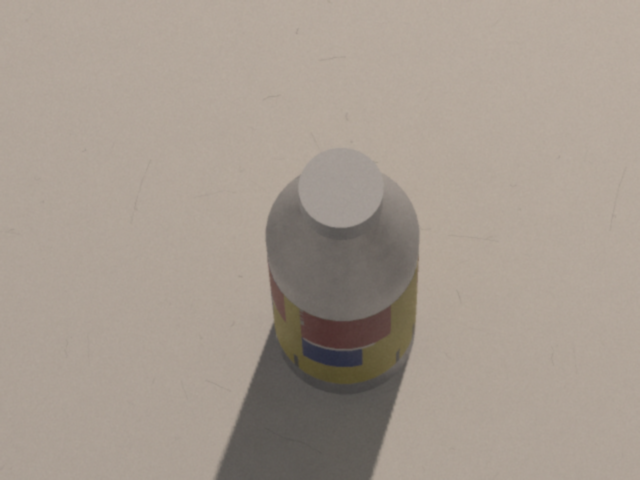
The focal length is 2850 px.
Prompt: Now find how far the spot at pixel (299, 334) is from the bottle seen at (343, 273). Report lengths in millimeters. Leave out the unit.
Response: 68

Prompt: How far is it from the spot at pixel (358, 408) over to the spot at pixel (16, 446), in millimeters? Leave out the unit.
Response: 137

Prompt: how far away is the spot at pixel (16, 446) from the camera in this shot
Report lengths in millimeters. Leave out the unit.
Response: 1138

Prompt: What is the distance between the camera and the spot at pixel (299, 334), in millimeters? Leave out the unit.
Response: 1086

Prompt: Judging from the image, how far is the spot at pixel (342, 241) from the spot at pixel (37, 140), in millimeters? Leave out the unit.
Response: 214

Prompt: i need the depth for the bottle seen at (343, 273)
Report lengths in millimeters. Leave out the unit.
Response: 1024

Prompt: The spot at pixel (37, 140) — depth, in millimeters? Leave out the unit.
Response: 1181

